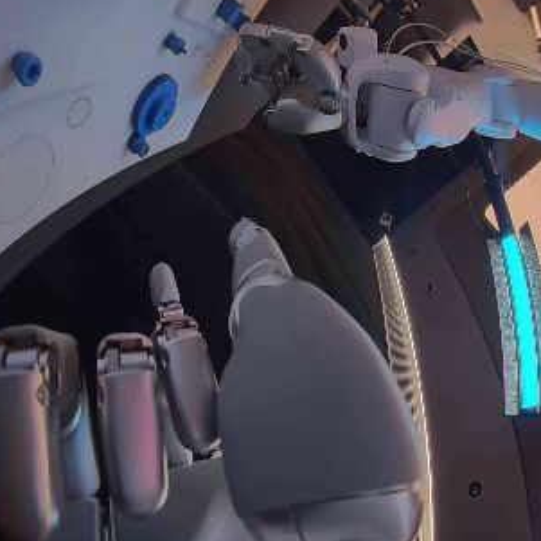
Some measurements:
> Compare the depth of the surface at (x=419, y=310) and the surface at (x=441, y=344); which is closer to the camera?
The surface at (x=441, y=344) is nearer.
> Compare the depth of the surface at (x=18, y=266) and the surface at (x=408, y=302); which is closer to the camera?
The surface at (x=18, y=266) is nearer.
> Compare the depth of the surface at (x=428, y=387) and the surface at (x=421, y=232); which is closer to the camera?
The surface at (x=428, y=387) is nearer.
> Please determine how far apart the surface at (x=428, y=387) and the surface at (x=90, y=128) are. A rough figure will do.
Estimated: 1.9 m.
